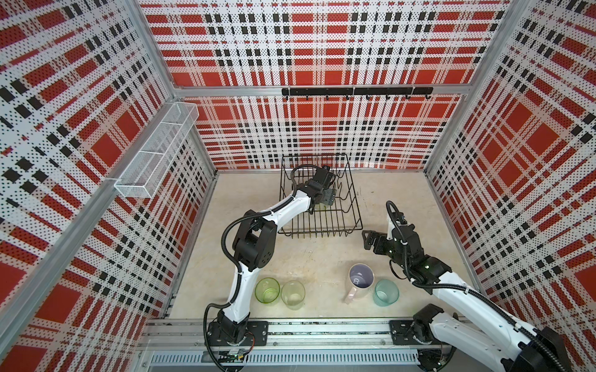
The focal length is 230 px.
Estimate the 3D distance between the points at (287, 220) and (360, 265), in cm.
33.4
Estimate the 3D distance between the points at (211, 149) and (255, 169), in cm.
24.6
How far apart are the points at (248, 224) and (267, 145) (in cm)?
68.7
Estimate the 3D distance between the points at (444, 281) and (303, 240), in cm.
54.6
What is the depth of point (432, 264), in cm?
58.5
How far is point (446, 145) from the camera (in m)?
1.097
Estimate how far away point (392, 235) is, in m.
0.628
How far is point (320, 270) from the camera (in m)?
0.893
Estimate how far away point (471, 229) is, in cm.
95.3
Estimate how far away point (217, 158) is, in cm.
121.8
